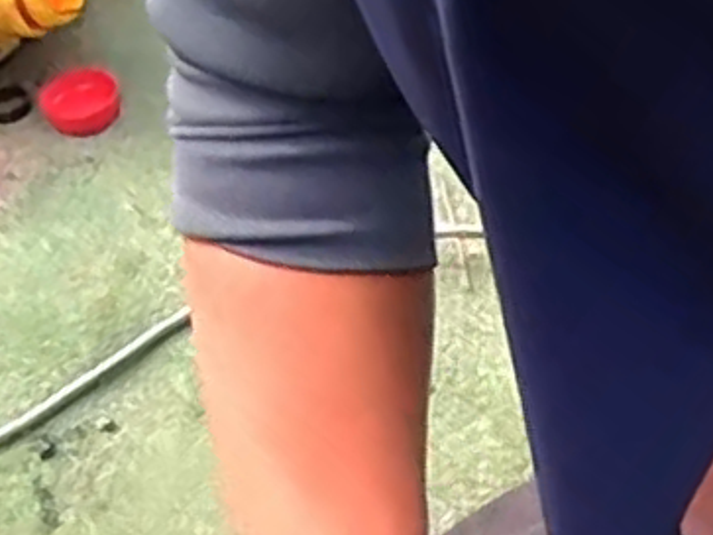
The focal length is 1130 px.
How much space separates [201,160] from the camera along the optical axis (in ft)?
1.117

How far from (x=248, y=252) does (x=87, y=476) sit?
29.1 cm

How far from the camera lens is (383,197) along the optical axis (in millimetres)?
345

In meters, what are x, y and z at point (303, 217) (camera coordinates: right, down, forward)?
(-0.016, -0.015, 0.331)

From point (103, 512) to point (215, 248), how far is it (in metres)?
0.270

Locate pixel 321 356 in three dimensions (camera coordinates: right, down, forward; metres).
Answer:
(-0.010, 0.026, 0.329)

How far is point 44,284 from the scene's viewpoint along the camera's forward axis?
0.673 meters

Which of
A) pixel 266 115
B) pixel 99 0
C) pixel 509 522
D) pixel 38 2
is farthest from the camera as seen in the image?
pixel 99 0

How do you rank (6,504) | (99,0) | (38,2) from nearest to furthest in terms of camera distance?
1. (6,504)
2. (38,2)
3. (99,0)

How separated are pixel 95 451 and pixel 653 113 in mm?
439

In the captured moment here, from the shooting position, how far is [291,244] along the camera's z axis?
1.087 ft

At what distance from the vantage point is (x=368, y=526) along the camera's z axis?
1.088 ft

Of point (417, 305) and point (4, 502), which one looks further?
point (4, 502)

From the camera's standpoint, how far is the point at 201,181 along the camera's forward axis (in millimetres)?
342

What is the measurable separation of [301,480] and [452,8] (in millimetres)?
183

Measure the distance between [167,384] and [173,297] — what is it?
0.198ft

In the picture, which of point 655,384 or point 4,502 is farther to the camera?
point 4,502

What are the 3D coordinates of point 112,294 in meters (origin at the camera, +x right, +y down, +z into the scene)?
(-0.142, 0.015, 0.657)

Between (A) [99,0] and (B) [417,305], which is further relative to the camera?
(A) [99,0]

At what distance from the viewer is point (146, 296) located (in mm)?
656

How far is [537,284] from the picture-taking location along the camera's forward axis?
10.14 inches

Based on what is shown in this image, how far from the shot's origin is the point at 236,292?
33.3cm

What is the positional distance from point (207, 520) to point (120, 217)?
0.243 meters
